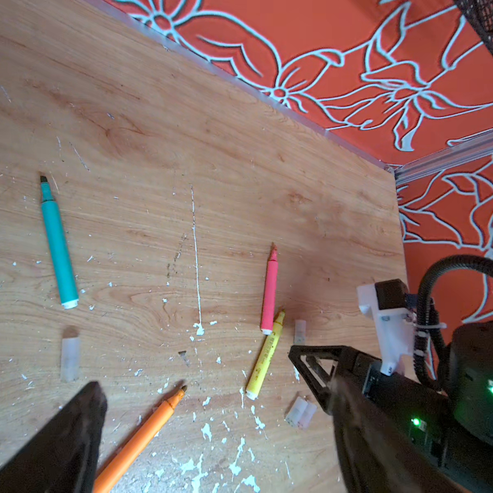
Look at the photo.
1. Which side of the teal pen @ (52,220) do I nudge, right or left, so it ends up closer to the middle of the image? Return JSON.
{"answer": "left"}
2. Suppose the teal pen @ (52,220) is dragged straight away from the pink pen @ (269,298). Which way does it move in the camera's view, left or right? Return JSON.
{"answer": "left"}
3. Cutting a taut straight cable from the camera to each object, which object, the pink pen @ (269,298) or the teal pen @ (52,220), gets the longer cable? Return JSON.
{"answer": "the pink pen"}
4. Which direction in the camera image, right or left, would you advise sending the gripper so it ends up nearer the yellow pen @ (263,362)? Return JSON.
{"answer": "right"}
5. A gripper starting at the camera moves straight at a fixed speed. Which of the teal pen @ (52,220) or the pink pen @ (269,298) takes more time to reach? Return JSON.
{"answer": "the pink pen"}
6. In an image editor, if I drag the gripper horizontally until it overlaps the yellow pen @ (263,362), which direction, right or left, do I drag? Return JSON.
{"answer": "right"}
